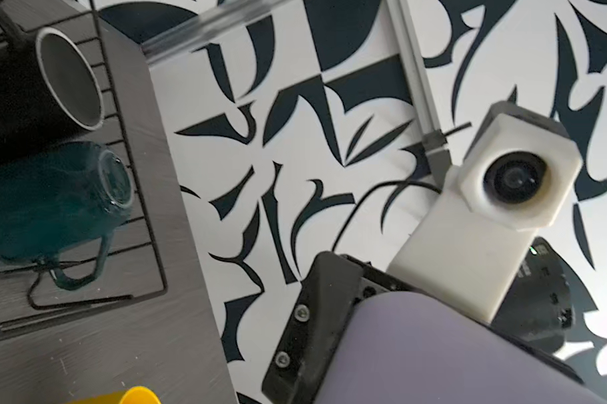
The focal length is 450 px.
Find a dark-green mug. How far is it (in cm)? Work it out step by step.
Location: (48, 202)
Opposite edges: (20, 264), (81, 141)
Span in the image = sqrt((81 - 20)**2 + (264 - 141)**2) = 137 px
True span ~ 11.5 cm
Distance from the camera = focal length * true span / span in the image = 450 * 11.5 / 137 = 37.8 cm
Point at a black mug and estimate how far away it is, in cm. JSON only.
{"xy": [22, 100], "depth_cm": 35.1}
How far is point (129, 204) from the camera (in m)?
0.39
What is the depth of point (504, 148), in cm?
16.8
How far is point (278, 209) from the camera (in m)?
0.87
